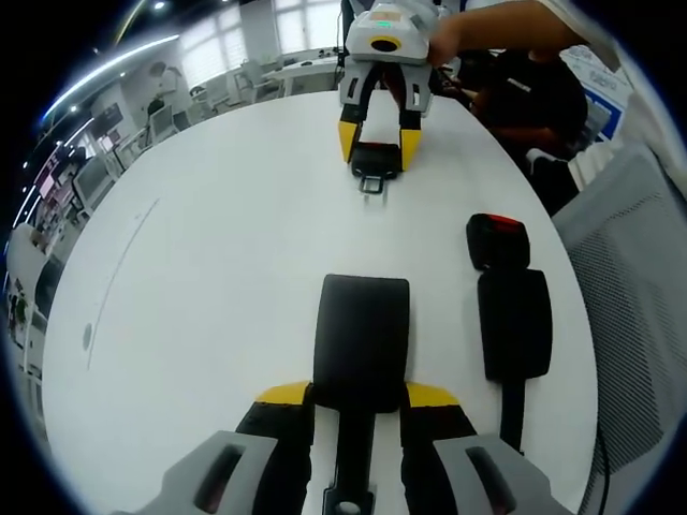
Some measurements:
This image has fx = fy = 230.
range to the surface at <353, 160> (millimetres): 219
proximity winner the surface at <251, 172> vs the surface at <244, 94>: surface at <251, 172>
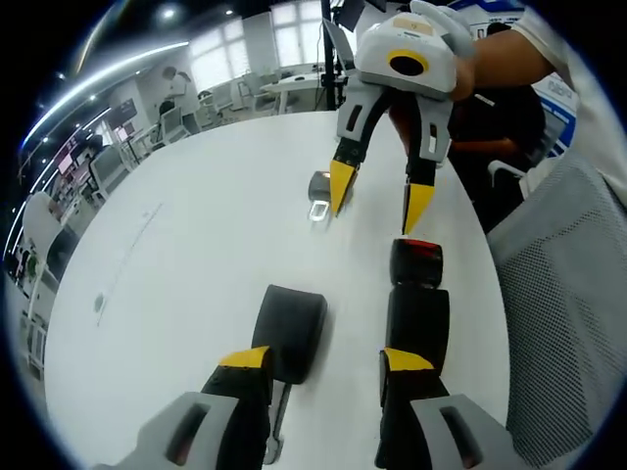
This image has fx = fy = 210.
range to the surface at <382, 191> (millimetres): 278
proximity winner the surface at <380, 214> vs the surface at <296, 405>: surface at <296, 405>
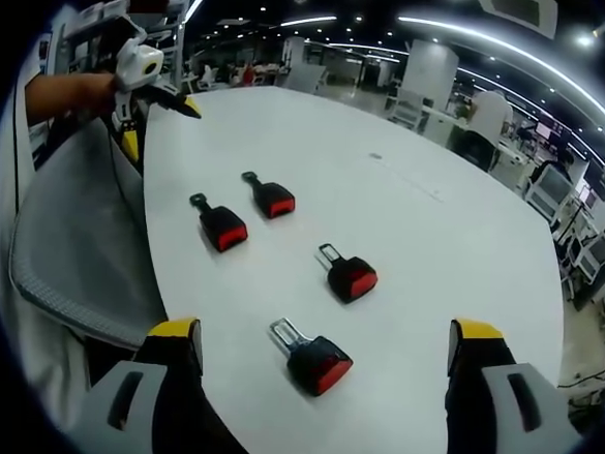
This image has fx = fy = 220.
range to the surface at <263, 244> (millimetres): 328
proximity winner the surface at <348, 68> vs the surface at <322, 203>: surface at <322, 203>
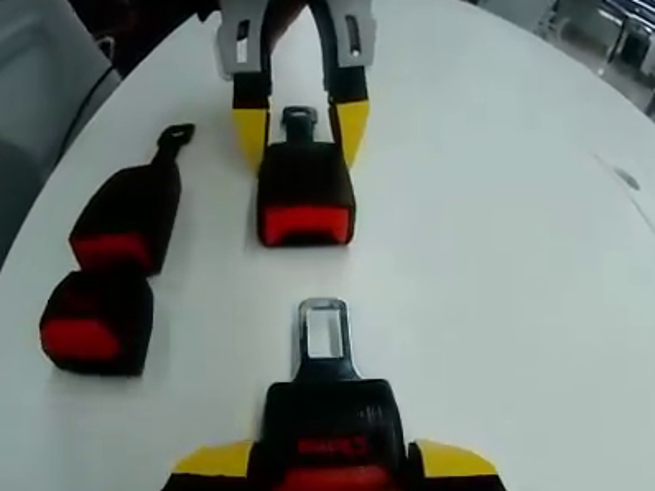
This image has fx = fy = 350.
range to the surface at <178, 203> (millimetres): 203
proximity winner the surface at <356, 233> vs the surface at <74, 145>: surface at <356, 233>
